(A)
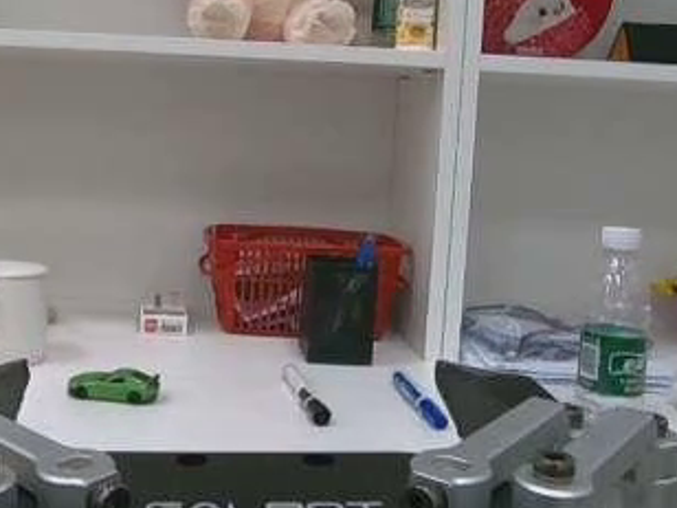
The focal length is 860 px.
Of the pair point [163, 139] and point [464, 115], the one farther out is point [163, 139].
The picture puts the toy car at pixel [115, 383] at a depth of 0.75 m.
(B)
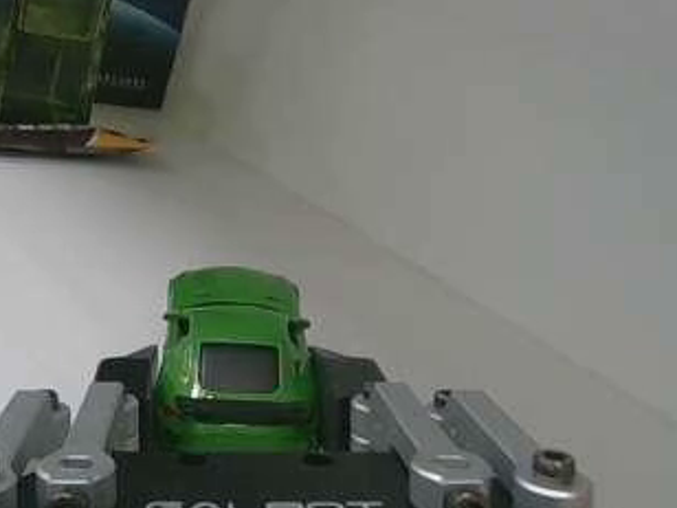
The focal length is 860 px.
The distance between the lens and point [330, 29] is 0.41 m.
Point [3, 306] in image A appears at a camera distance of 0.81 m.
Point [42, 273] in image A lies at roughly 0.84 m from the camera.
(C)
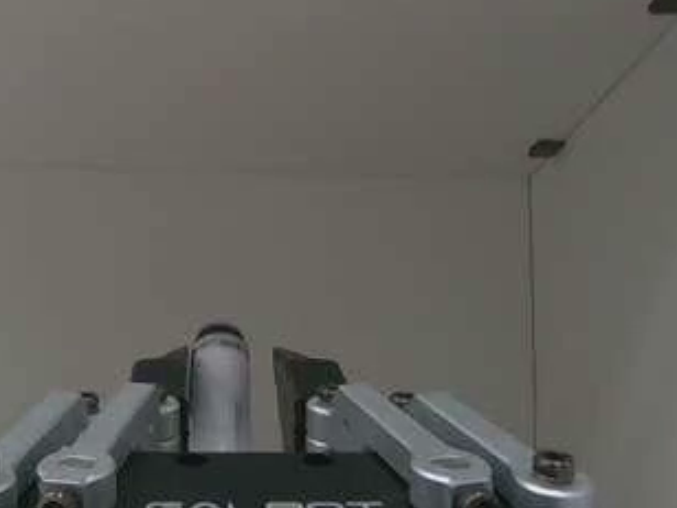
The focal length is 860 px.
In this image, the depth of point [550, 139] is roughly 0.35 m.
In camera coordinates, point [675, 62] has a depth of 0.25 m.
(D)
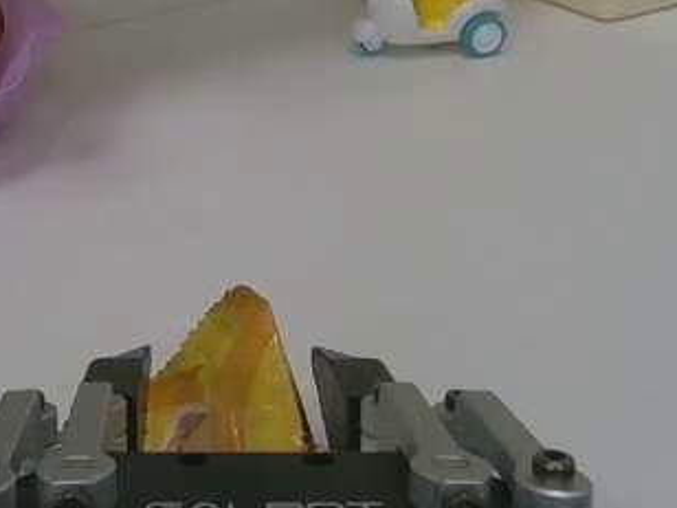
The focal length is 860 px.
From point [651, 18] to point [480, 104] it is 0.19 m.
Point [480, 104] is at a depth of 0.46 m.
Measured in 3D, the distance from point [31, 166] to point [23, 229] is 0.06 m.
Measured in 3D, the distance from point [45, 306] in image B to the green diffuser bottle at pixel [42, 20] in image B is 0.18 m.
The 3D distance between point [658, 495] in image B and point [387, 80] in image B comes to 0.20 m.
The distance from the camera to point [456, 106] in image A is 0.97 m.
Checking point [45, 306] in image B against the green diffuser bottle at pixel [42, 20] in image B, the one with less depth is point [45, 306] in image B.
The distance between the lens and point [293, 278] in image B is 0.32 m.
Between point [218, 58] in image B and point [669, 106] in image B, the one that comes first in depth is point [669, 106] in image B.
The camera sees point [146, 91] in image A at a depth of 1.14 m.
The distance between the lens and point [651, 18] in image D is 0.57 m.
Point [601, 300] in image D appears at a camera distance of 0.31 m.
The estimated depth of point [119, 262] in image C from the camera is 0.40 m.
